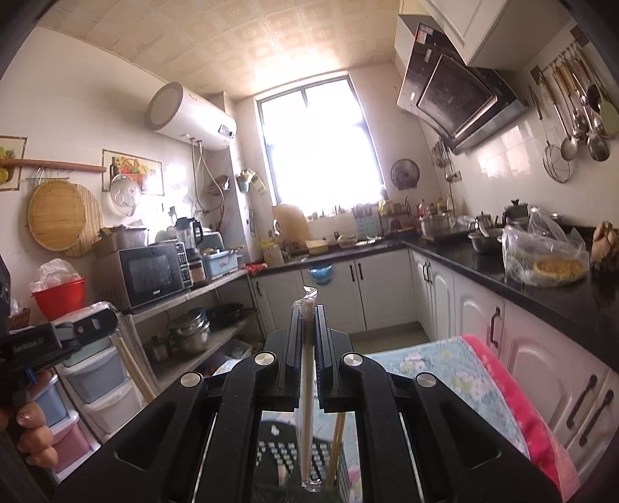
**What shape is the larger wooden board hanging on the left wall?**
Round

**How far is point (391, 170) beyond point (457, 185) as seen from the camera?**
0.48 m.

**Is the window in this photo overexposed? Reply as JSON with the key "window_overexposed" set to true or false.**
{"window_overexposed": true}

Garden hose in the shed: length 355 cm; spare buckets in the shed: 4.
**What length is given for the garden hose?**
The garden hose is given as 355 cm long.

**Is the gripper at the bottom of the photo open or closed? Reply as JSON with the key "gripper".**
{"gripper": "closed"}

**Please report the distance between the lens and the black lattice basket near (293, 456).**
0.24 m.

